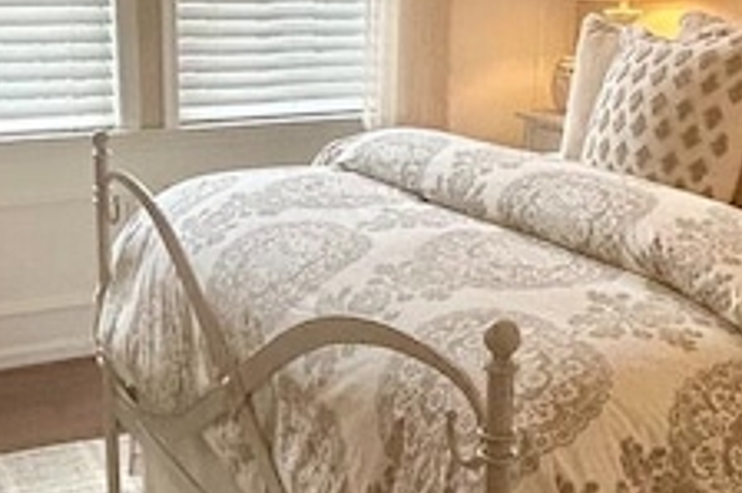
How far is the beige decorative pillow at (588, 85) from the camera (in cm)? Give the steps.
Endpoints: (622, 19), (559, 151)
Physical size ≈ 36.7 cm
Size in pixels = √((622 - 559)² + (151 - 19)²) = 146 px
Focal length ≈ 1130 px
Depth = focal length · physical size / size in pixels = 1130 · 36.7 / 146 = 284.0 cm
